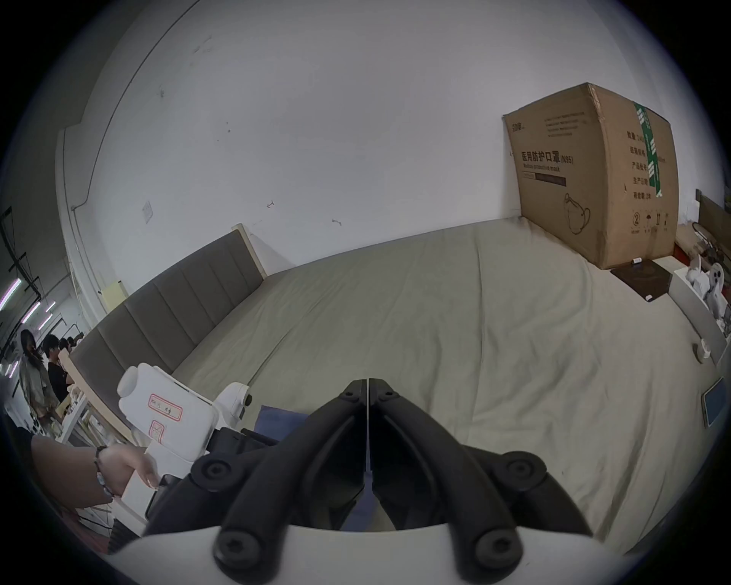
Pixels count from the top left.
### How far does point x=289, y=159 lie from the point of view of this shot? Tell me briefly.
Its depth is about 926 mm.

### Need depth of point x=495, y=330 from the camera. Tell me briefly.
Around 360 mm.

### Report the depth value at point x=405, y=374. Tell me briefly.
Maybe 354 mm.

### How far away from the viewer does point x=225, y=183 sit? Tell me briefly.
I'd say 1033 mm.

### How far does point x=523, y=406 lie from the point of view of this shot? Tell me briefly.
222 mm.

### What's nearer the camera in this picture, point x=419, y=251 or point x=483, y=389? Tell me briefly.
Point x=483, y=389 is the nearer one.

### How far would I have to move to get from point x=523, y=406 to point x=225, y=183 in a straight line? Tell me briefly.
Roughly 1581 mm in a straight line.

